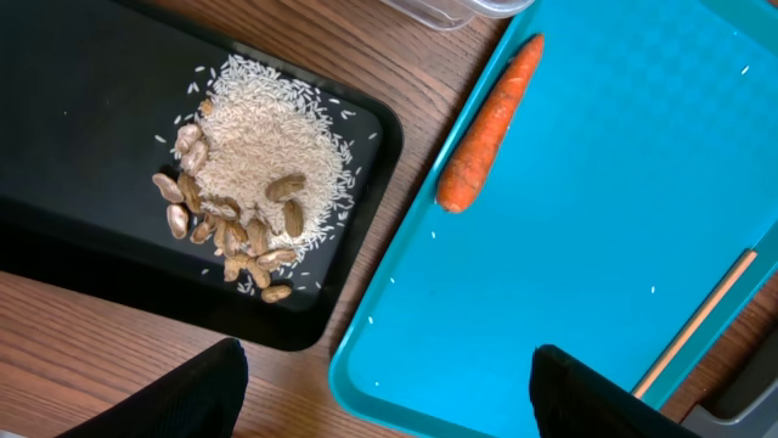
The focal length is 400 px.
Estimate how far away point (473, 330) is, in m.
0.335
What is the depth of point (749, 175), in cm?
31.0
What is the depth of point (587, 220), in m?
0.311
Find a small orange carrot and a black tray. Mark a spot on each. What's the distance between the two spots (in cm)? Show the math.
Small orange carrot: pixel (466, 172), depth ≈ 26.7 cm
Black tray: pixel (103, 56), depth ≈ 24.5 cm
Offset across the image ≈ 24.1 cm
Depth offset = 26.7 − 24.5 = 2.2 cm
Total distance = √(offset across the image² + depth offset²) = √(24.1² + 2.2²) = 24.2 cm
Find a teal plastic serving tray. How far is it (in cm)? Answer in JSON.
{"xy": [625, 206], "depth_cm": 30.9}
